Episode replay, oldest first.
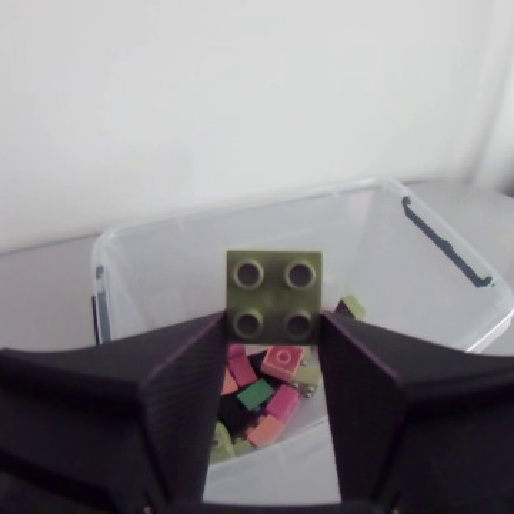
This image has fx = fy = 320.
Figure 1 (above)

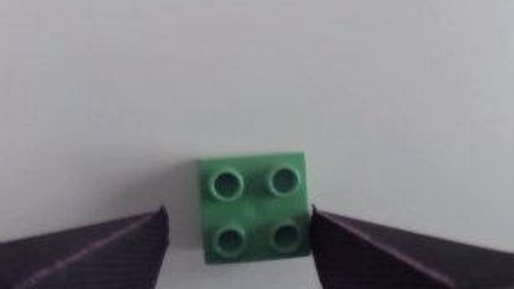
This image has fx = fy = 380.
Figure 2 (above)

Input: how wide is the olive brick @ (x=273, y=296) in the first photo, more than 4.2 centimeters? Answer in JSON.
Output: {"value": false}
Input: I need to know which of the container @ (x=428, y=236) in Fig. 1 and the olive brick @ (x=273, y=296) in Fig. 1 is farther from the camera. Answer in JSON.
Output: {"value": "container"}
